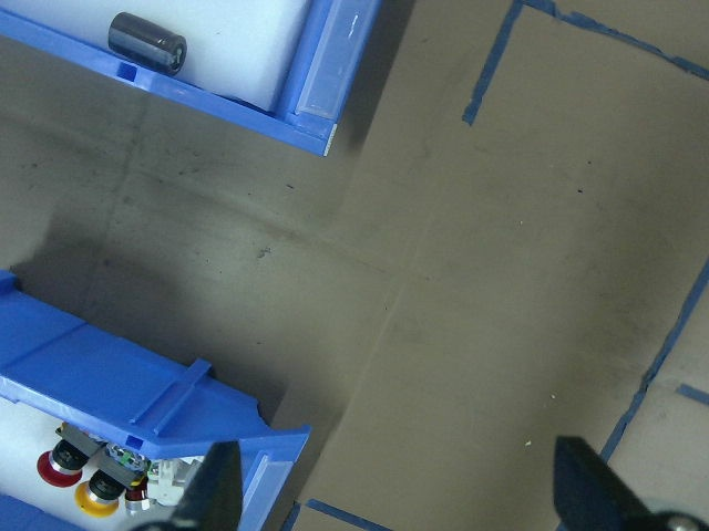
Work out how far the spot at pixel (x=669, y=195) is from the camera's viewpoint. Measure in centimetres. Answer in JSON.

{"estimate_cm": 42.1}

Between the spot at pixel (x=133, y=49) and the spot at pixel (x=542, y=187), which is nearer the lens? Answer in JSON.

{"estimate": "spot at pixel (x=133, y=49)"}

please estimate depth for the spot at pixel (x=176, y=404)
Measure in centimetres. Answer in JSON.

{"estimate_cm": 37.8}

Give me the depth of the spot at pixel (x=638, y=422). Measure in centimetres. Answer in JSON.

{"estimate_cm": 46.0}

